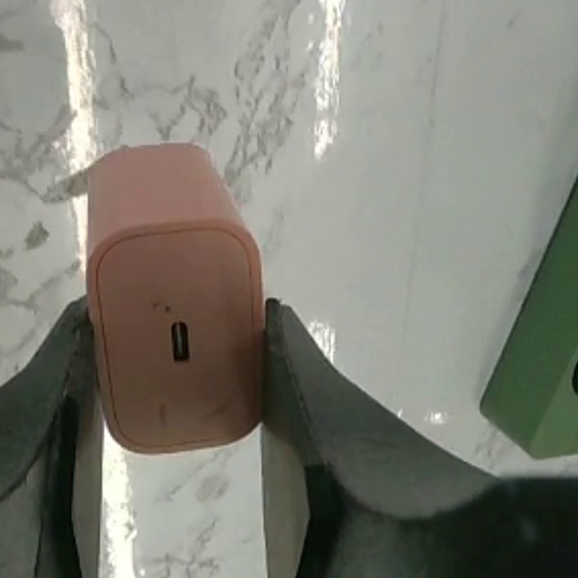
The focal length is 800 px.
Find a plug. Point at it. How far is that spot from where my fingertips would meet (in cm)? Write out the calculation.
Where the fingertips would meet: pixel (188, 320), depth ≈ 14.9 cm
Plug: pixel (176, 289), depth ≈ 12.4 cm
Forward = object depth - fingertip depth = 12.4 - 14.9 = -2.5 cm
Right of the fingertips ≈ -0.2 cm
Down from the fingertips ≈ -0.8 cm
Distance = √(forward² + right² + down²) = √((-2.5)² + (-0.2)² + (-0.8)²) = 2.6 cm
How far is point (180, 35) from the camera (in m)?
0.207
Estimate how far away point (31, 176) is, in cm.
20.6
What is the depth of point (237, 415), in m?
0.133
